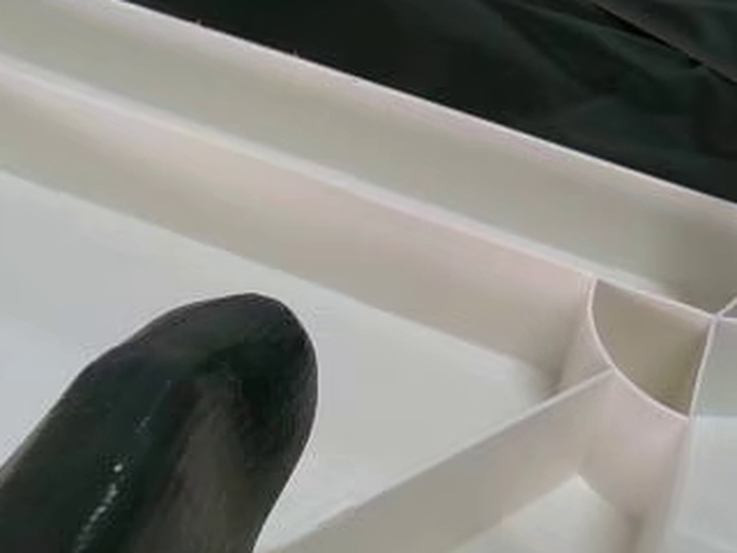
Prompt: How far do you reckon the spot at pixel 507,316 is from the corner socket at 652,351?
Response: 37 millimetres

Prompt: What distance separates the corner socket at 652,351 from the camera?
Response: 222 millimetres

Prompt: Work out how far the spot at pixel 120,464 is from the spot at pixel 74,190.
Response: 221 millimetres

Prompt: am i right that the spot at pixel 74,190 is further from camera than the spot at pixel 406,524
Answer yes or no.
Response: Yes

Prompt: Depth of the spot at pixel 102,12 from the viewer?
Response: 284 millimetres

Prompt: Tell me if the spot at pixel 120,464 is nearer to the camera than 100 millimetres. Answer yes or no.
Response: Yes

Prompt: what's the real distance the spot at pixel 406,524 to the spot at pixel 187,531
Response: 126 millimetres

